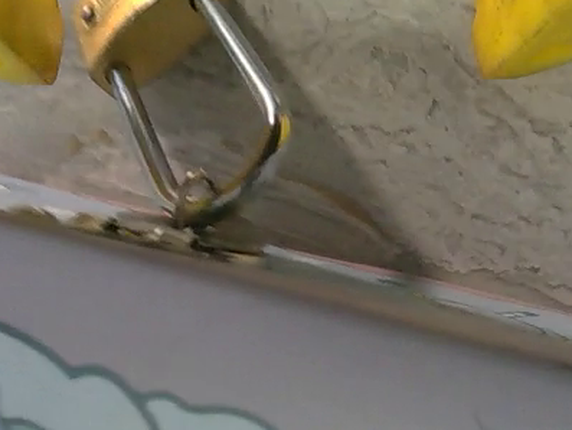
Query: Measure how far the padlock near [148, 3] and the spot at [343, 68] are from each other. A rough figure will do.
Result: Roughly 39 millimeters in a straight line.
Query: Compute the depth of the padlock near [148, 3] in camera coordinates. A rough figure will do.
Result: Approximately 104 millimeters.
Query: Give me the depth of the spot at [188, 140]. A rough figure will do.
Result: It's 124 millimeters away.
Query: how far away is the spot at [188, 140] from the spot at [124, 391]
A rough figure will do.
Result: Just about 86 millimeters.
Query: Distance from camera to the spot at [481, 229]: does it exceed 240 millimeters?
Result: No
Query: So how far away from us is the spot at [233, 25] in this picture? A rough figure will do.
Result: The camera is 96 millimeters from the spot at [233, 25].
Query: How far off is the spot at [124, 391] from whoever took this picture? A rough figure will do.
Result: Roughly 44 millimeters.
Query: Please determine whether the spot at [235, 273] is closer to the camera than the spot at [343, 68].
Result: Yes
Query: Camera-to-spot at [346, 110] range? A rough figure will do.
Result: That's 115 millimeters.
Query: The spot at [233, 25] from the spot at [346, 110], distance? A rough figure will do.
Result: Around 30 millimeters.
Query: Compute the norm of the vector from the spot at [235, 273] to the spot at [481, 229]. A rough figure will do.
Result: That's roughly 76 millimeters.
